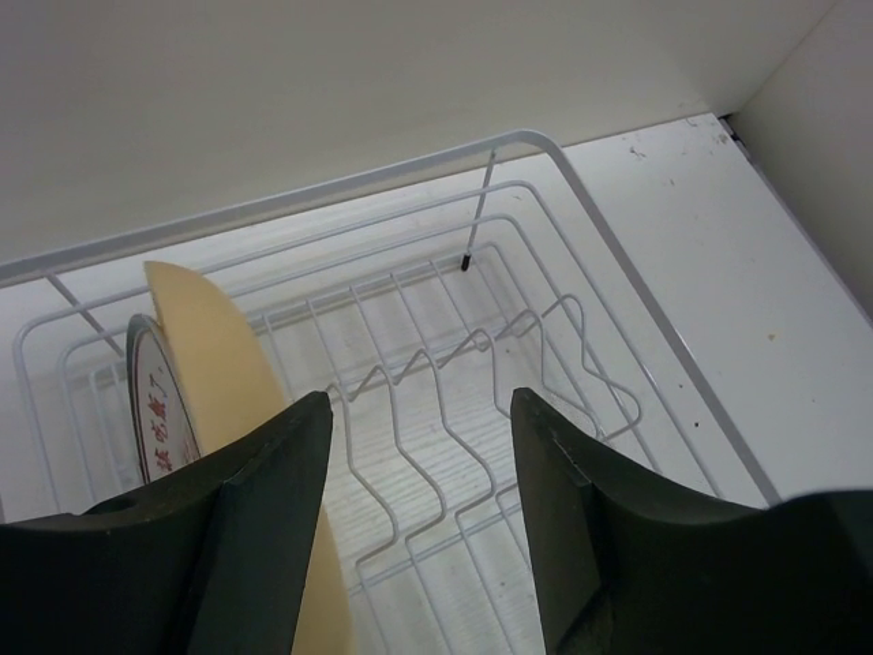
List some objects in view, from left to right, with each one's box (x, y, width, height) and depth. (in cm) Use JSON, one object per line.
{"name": "white metal dish rack", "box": [14, 131, 764, 523], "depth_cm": 39.3}
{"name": "yellow cutting board", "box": [145, 262, 210, 393], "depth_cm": 13.8}

